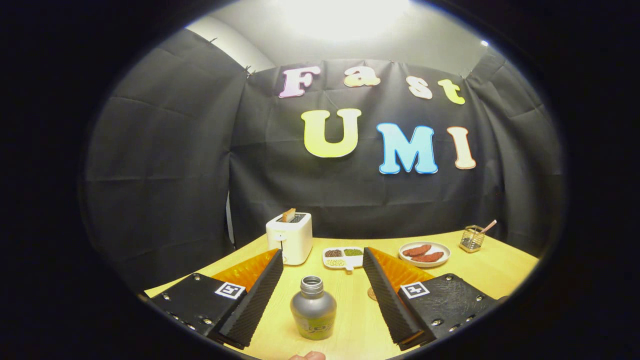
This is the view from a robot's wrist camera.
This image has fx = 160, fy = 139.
How far into the scene is the spot at x=413, y=207, counting from the camera?
A) 440 mm
B) 157 mm
C) 737 mm
D) 263 mm
C)
How far does the spot at x=430, y=110 lie from the point of view of this shot?
A) 728 mm
B) 1326 mm
A)
Determine whether the spot at x=339, y=208 is located at a distance greater than 2000 mm from the camera.
A) Yes
B) No
B)
Give me the depth of the spot at x=253, y=130.
A) 844 mm
B) 1848 mm
C) 386 mm
D) 4043 mm
A)
I'd like the distance from the camera to the spot at x=427, y=203.
A) 1366 mm
B) 206 mm
C) 727 mm
D) 387 mm
C)
